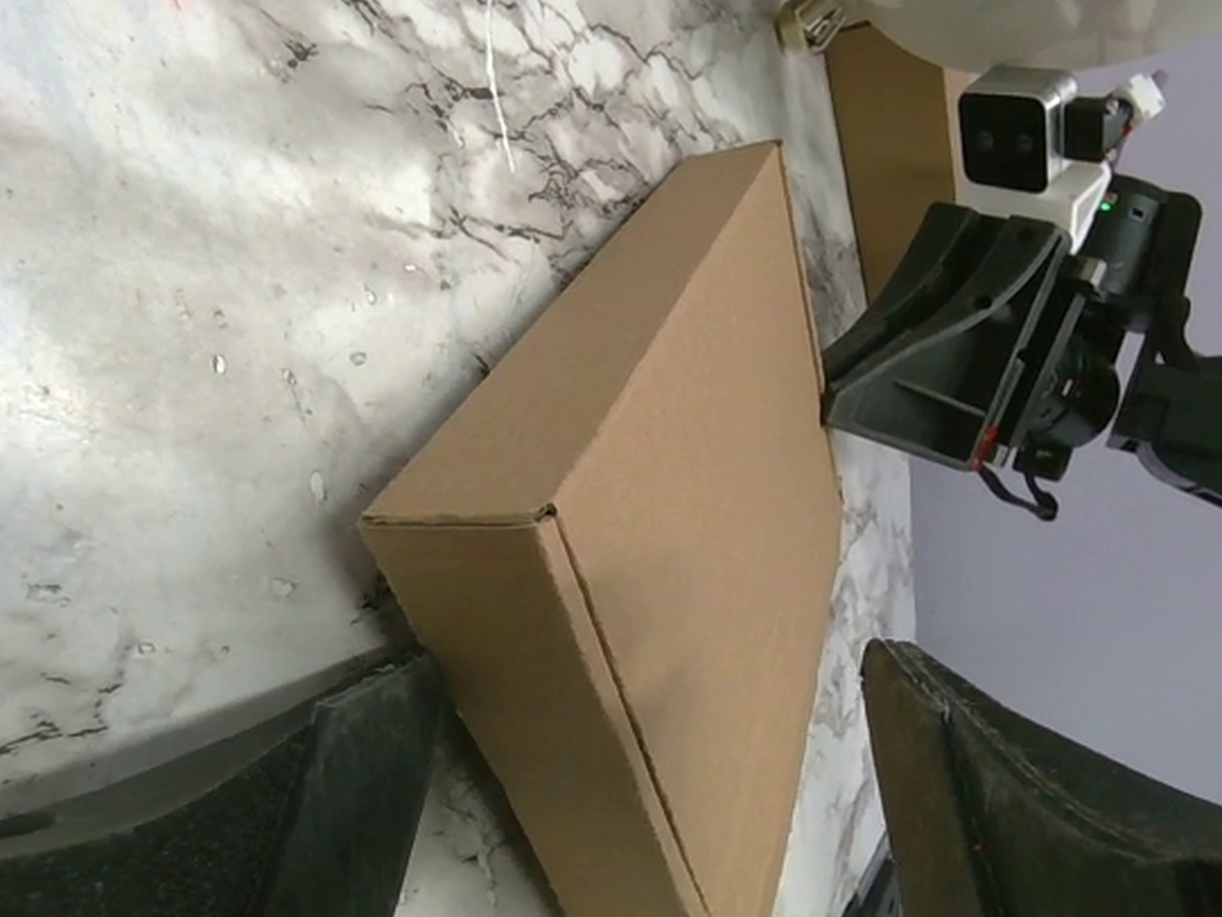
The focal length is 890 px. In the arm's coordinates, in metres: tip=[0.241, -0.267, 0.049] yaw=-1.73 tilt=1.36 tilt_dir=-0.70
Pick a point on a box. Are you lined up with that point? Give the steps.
Box: at (606, 547)
Spot straight below the gripper: (638, 659)
Error right in the image ≈ -0.014 m
Error up in the image ≈ 0.017 m
Image right, in the arm's axes = (cos(yaw), sin(yaw)) = (cos(-1.73), sin(-1.73)) = (-0.159, -0.987)
Image up, in the arm's axes = (-sin(yaw), cos(yaw)) = (0.987, -0.159)
Move = error right · image right + error up · image up = -0.014 · (-0.159, -0.987) + 0.017 · (0.987, -0.159) = (0.019, 0.011) m
Target = tip + move = (0.241, -0.267) + (0.019, 0.011) = (0.260, -0.256) m
Length of the move = √(0.019² + 0.011²) = 0.022 m
Lined up (within 0.02 m)? 0.022 ≥ 0.02, so no
